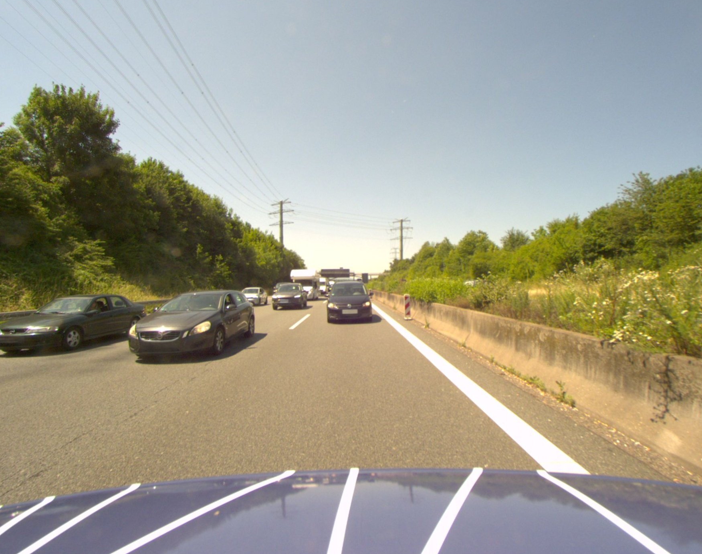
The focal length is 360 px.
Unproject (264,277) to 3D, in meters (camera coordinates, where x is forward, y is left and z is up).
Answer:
(66.50, 15.70, -0.14)

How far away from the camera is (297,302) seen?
885 inches

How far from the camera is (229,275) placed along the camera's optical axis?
50.8 meters

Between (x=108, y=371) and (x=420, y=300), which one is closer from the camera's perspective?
(x=108, y=371)

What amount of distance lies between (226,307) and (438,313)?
6.32 m

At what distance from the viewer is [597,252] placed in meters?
38.7

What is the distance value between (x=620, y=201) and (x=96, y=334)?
4442 cm

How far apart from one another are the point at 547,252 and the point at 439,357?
171 feet

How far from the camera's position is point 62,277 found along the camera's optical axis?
2229 cm

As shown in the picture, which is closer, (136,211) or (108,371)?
(108,371)

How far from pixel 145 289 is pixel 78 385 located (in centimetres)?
2447

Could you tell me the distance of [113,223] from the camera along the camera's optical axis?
3233cm

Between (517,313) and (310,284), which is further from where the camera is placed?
(310,284)

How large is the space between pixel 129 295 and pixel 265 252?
1631 inches

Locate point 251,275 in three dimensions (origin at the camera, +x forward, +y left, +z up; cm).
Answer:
(6368, 1727, 20)

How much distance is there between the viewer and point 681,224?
1228 inches

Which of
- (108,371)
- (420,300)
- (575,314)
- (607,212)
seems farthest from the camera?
(607,212)

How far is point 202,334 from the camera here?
25.0ft

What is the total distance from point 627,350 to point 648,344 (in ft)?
1.18

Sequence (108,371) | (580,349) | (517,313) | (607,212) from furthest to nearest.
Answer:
(607,212) > (108,371) > (517,313) > (580,349)

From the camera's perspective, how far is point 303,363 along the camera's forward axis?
25.0 ft

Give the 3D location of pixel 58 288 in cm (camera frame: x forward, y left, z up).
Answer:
(2111, 1678, -72)

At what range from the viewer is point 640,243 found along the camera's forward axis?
31.9 m
